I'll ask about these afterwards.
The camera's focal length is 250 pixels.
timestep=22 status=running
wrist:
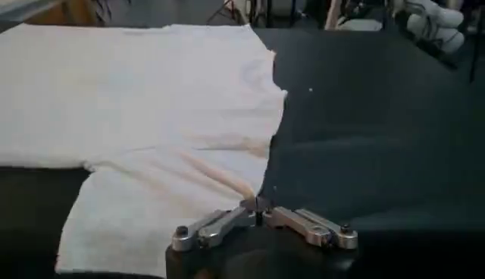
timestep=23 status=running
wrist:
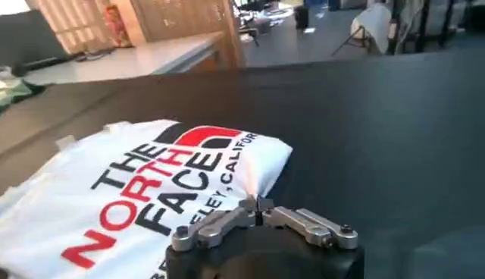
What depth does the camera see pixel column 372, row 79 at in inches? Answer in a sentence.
Pixel column 372, row 79 sits 15.8 inches from the camera.

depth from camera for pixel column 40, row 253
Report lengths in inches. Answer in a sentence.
Pixel column 40, row 253 is at a depth of 7.9 inches.

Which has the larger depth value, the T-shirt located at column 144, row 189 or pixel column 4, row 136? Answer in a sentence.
Between pixel column 4, row 136 and the T-shirt located at column 144, row 189, the one that lies farther from the camera is pixel column 4, row 136.

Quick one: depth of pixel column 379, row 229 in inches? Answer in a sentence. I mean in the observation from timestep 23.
The camera sees pixel column 379, row 229 at a depth of 7.1 inches.

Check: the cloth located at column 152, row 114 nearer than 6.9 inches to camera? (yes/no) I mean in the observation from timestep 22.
no

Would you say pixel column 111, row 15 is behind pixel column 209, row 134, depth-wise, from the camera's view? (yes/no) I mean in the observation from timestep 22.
yes

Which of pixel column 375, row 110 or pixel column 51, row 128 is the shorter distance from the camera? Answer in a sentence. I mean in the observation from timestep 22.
Of pixel column 375, row 110 and pixel column 51, row 128, the lower depth value goes to pixel column 51, row 128.

